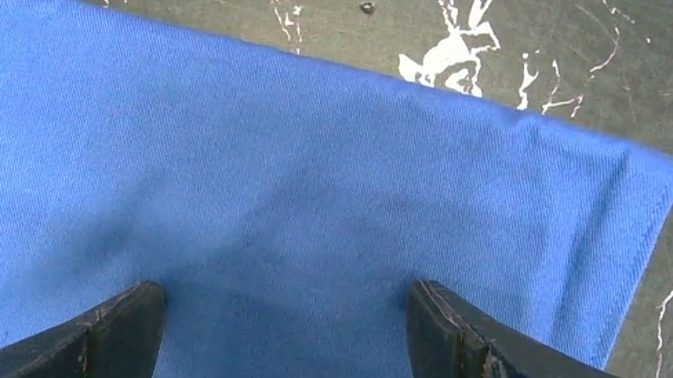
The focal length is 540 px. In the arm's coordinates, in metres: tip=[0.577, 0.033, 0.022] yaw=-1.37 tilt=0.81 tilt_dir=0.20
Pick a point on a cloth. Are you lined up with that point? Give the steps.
Cloth: at (71, 151)
Going straight down, the gripper lands at: (283, 287)
Error right in the image: about -0.058 m
Error up in the image: about 0.037 m
Image right, in the arm's axes = (cos(yaw), sin(yaw)) = (cos(-1.37), sin(-1.37)) = (0.199, -0.980)
Image up, in the arm's axes = (-sin(yaw), cos(yaw)) = (0.980, 0.199)
Move = error right * image right + error up * image up = -0.058 * (0.199, -0.980) + 0.037 * (0.980, 0.199) = (0.025, 0.064) m
Target = tip + move = (0.577, 0.033) + (0.025, 0.064) = (0.602, 0.097) m
Length of the move = sqrt(0.025^2 + 0.064^2) = 0.069 m
Lined up (within 0.02 m)? 0.069 >= 0.02, so no
